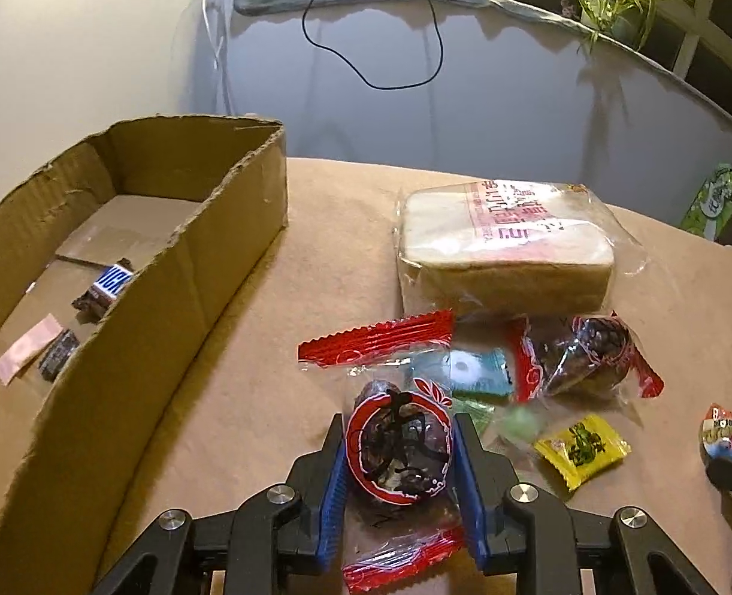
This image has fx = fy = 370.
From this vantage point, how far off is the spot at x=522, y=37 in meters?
About 0.452m from the camera.
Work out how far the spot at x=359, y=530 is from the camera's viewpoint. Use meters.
Looks like 0.095m.
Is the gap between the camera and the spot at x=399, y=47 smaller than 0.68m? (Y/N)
Y
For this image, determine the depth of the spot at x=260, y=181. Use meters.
I'd say 0.152m.
